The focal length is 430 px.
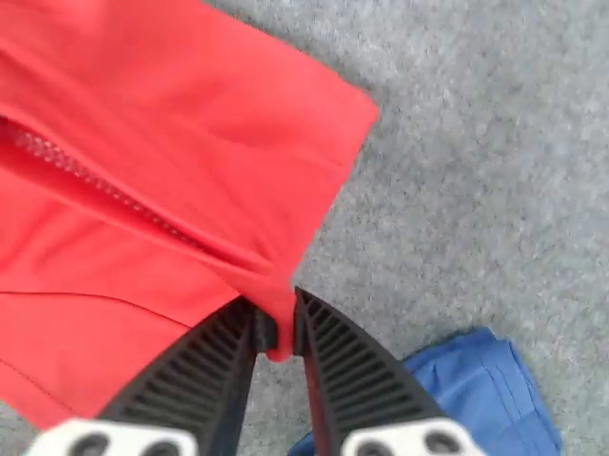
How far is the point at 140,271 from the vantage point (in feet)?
0.749

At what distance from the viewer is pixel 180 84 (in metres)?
0.209

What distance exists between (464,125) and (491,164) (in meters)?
0.033

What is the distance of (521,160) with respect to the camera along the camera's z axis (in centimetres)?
29.4

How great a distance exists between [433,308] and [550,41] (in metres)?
0.193

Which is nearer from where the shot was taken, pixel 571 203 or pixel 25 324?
pixel 25 324

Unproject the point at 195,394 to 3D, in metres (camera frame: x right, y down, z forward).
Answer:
(-0.021, 0.035, 0.088)

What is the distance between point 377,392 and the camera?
0.089 metres

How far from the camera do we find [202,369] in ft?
0.316

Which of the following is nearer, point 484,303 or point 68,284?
point 68,284

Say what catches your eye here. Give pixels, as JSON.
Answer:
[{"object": "blue shirt", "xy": [447, 400]}, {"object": "red shirt", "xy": [163, 161]}]

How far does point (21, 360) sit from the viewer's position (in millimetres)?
227

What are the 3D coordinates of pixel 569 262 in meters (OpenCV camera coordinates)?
(0.198, 0.028, 0.319)

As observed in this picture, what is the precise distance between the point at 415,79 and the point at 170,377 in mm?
236

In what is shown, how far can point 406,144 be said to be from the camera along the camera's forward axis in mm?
274

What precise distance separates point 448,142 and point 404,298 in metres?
0.107

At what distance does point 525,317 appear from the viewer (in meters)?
0.320

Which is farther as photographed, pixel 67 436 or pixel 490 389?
pixel 490 389
